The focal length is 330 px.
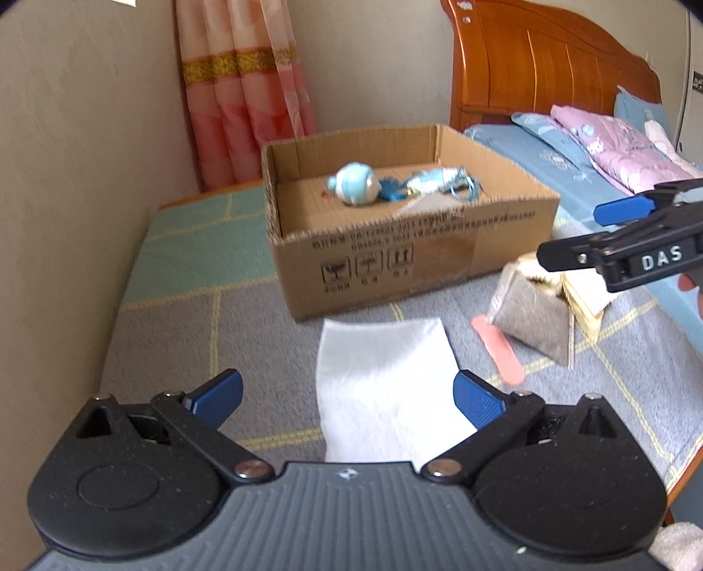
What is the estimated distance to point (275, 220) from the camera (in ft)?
0.74

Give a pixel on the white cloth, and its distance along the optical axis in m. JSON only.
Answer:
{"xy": [387, 378], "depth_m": 0.211}

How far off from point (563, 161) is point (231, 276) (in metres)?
1.07

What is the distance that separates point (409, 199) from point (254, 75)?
59.4cm

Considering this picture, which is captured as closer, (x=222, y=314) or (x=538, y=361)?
(x=538, y=361)

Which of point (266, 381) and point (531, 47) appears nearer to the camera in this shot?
point (266, 381)

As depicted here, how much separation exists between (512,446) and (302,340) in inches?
7.59

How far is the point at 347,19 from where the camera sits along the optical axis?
87.7 cm

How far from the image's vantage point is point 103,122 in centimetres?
27.4

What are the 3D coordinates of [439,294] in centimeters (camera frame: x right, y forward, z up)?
(7.9, 27.3, 0.1)

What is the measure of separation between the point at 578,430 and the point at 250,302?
10.18 inches

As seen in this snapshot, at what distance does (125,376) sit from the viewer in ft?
0.73

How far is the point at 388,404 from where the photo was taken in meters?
0.20

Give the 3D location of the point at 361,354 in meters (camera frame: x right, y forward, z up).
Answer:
(0.009, 0.209, -0.038)

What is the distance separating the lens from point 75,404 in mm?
184

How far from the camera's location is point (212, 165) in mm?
747

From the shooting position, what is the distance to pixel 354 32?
0.92 meters

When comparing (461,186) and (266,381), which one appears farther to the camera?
(461,186)
